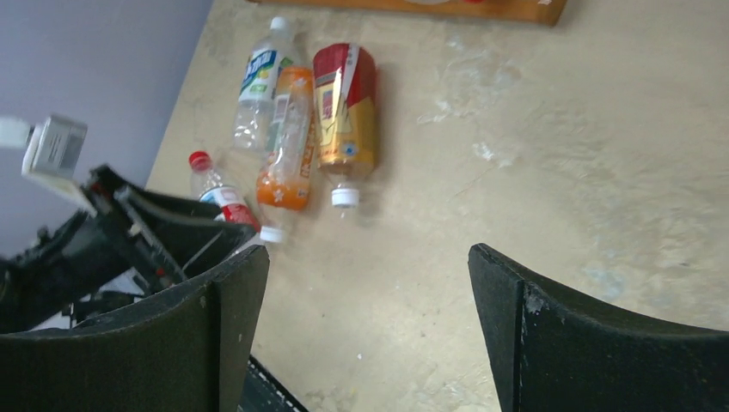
Point (261, 52) sits 0.490 m from the camera.
Point (580, 41) sits 0.339 m from the camera.
Point (69, 245) sits 0.287 m from the camera.
Point (73, 166) sits 0.272 m from the camera.
